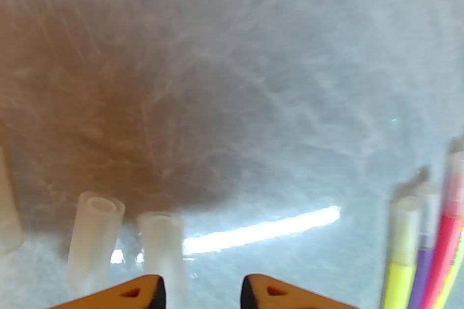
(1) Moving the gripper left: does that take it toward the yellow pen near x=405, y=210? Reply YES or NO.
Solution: NO
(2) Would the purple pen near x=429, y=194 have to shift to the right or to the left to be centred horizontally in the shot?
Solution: left
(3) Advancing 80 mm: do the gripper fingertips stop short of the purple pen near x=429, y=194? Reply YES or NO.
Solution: NO
